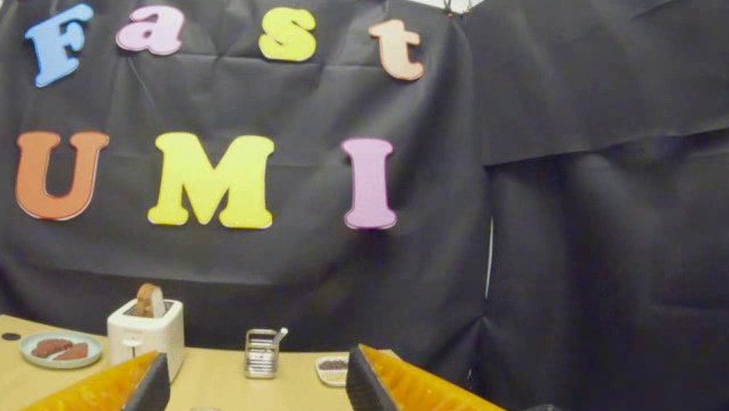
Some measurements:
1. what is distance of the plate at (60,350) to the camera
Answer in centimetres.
Around 57.4 centimetres.
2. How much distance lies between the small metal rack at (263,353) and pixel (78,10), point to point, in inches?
Roughly 59.6 inches.
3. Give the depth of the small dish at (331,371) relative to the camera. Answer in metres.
About 0.726 metres.
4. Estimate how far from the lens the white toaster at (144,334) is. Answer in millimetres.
Maybe 542 millimetres.
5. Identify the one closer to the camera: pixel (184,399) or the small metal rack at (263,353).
Pixel (184,399), by the look of it.
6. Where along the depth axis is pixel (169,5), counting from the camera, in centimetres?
I'd say 101.8 centimetres.
